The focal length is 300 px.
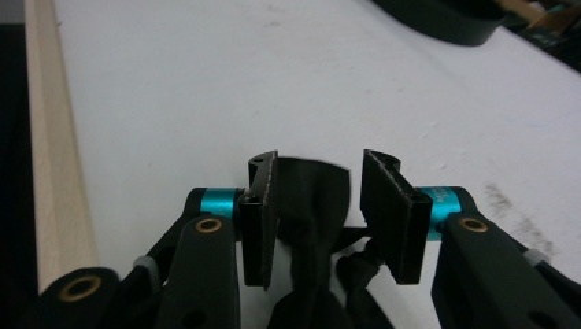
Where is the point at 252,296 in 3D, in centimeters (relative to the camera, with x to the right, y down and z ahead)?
(-1.4, 5.1, 11.6)

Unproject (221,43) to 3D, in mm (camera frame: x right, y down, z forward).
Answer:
(-54, -96, 233)

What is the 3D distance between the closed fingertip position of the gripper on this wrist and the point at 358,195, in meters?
0.060

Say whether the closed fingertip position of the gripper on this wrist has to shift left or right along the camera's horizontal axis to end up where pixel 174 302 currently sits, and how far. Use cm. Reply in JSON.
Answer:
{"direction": "left", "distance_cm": 2.8}

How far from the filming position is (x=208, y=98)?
18.9cm

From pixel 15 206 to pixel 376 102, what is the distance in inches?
8.57

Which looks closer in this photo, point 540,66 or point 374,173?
point 374,173

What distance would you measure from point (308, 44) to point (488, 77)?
0.187 m

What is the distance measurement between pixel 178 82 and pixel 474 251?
0.185 meters

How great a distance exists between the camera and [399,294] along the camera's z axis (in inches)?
5.10

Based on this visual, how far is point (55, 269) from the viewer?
0.367 feet

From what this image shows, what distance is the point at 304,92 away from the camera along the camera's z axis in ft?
0.701

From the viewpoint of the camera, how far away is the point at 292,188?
12.6cm

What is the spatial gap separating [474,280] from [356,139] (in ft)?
0.469

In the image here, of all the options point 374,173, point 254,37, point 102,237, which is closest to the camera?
point 374,173

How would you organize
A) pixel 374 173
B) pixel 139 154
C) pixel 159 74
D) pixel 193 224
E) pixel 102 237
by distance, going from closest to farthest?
pixel 193 224, pixel 374 173, pixel 102 237, pixel 139 154, pixel 159 74

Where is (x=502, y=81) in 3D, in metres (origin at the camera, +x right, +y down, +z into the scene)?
(0.214, -0.084, 0.297)

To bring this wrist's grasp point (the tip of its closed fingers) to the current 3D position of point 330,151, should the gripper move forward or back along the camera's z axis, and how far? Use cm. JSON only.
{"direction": "forward", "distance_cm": 6.9}

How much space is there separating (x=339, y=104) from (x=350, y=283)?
0.137 m

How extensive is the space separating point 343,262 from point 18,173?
0.493ft

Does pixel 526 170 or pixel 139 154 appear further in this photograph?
pixel 526 170

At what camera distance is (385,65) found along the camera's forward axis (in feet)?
0.875

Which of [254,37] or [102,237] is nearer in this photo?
[102,237]

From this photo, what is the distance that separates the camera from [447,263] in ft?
0.224

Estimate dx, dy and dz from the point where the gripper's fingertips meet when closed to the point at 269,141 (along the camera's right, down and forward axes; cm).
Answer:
(-2.1, -2.2, 6.3)

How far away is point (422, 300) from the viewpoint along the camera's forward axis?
13.3 cm

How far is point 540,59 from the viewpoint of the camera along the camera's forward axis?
36.1 centimetres
